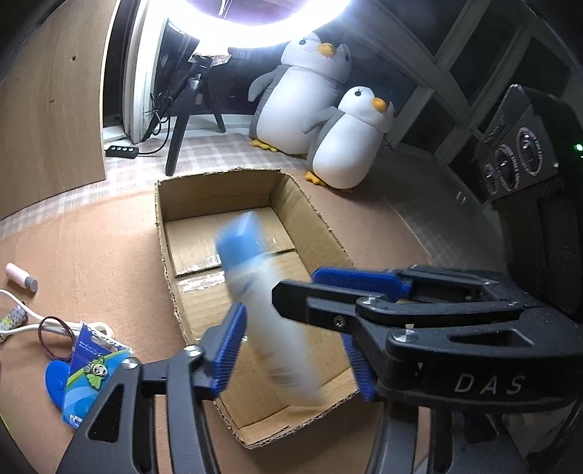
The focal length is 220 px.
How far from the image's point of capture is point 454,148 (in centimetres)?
110.2

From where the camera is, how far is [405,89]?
1.989 ft

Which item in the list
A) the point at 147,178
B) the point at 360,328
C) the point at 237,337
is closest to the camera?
the point at 360,328

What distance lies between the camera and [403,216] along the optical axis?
0.48m

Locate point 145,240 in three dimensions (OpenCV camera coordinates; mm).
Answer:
(-177, -10, 229)

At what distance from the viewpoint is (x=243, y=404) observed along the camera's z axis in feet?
0.55

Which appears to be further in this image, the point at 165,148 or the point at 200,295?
the point at 165,148

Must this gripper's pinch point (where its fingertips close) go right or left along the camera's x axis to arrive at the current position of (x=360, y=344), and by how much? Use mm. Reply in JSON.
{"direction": "right", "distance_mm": 24}

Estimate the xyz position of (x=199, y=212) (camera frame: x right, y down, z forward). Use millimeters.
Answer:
(-119, -47, 267)

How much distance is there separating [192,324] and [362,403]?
0.20 m

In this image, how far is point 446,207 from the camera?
68.4 centimetres

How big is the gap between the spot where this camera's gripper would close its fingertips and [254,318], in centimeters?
2.8

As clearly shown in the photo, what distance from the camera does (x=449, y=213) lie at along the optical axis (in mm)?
668

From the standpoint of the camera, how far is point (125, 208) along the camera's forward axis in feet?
0.79

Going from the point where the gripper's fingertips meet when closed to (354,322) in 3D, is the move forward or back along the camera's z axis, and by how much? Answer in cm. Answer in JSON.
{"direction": "back", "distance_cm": 5.5}

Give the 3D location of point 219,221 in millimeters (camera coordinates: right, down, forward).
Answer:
(-94, -36, 279)

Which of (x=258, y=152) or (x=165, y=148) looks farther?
(x=258, y=152)

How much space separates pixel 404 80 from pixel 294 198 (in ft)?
2.40

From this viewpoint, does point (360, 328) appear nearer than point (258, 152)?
Yes

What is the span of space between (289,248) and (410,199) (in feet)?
1.49

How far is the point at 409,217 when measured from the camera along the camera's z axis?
1.623ft

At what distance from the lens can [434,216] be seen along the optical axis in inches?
22.72

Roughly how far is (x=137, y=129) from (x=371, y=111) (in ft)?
1.38

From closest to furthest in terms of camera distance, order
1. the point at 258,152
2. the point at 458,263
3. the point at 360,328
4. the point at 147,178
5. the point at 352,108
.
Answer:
the point at 360,328 → the point at 147,178 → the point at 352,108 → the point at 258,152 → the point at 458,263

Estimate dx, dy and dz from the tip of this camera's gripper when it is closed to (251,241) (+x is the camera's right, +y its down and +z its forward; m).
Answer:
(-0.027, -0.039, 0.016)

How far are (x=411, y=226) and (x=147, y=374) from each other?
0.53 m

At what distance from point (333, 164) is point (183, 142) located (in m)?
0.29
